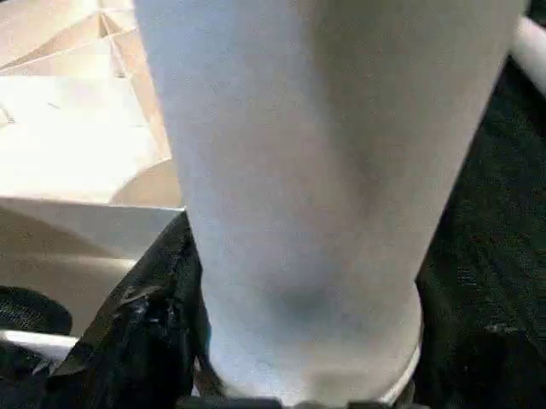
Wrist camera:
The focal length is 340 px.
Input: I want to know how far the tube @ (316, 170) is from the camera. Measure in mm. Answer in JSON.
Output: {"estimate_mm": 44}
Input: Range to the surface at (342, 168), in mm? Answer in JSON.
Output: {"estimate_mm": 44}
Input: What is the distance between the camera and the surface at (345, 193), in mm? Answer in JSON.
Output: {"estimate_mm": 46}
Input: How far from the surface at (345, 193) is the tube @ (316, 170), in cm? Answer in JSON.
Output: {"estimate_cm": 0.6}
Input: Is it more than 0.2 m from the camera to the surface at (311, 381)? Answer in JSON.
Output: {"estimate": false}
